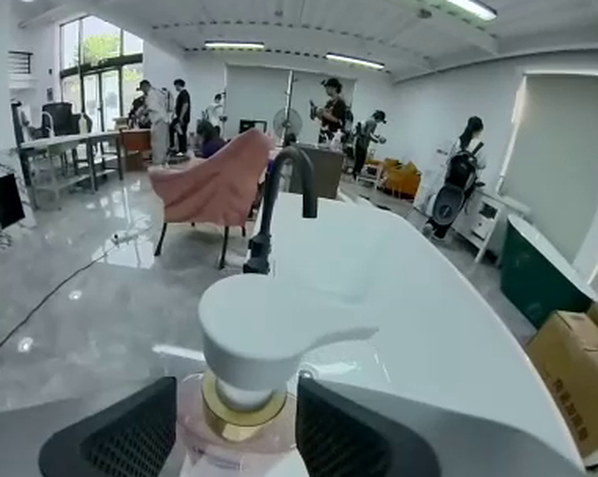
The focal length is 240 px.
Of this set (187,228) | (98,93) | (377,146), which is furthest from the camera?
(377,146)

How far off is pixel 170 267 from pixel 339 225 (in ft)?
3.666

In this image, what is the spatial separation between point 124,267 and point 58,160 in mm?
2426

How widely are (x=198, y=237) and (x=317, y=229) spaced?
3.760 ft

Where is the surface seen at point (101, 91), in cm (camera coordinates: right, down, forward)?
(-414.3, -350.5, 367.0)

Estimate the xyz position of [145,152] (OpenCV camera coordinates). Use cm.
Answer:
(-285.1, -174.3, 379.0)

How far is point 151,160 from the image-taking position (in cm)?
394.5

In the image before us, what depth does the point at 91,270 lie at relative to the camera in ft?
3.754

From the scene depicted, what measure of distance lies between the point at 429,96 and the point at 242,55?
3.869m

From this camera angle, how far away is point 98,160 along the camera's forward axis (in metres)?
2.841

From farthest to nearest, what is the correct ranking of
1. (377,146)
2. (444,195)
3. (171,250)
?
(377,146)
(444,195)
(171,250)

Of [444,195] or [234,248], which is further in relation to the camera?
[444,195]

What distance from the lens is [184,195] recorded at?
1.307 meters

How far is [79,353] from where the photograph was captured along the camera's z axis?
0.674 metres

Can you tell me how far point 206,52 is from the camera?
411.3 cm

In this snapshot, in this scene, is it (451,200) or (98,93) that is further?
(98,93)

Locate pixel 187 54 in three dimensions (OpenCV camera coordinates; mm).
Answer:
(-2124, -4071, 4045)

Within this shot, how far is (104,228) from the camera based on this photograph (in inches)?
64.58

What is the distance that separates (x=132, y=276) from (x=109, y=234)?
71.4 cm

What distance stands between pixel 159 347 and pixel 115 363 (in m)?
0.214

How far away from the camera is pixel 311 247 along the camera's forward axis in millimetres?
1255

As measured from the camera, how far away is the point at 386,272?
1204 millimetres

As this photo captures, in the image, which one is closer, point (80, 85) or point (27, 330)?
point (27, 330)
